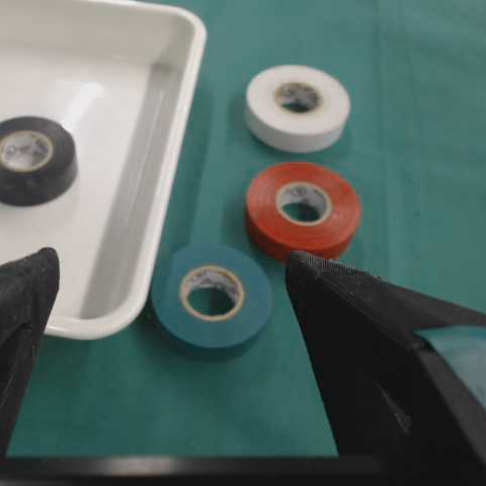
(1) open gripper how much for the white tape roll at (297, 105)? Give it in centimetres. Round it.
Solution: about 7 centimetres
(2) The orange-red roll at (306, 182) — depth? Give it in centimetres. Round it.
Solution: about 42 centimetres
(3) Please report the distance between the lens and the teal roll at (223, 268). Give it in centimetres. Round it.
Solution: about 38 centimetres
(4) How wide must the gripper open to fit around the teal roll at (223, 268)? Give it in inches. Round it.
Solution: about 3 inches
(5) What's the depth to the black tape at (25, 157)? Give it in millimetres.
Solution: about 440 millimetres
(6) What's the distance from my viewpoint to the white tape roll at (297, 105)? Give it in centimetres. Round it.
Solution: about 49 centimetres
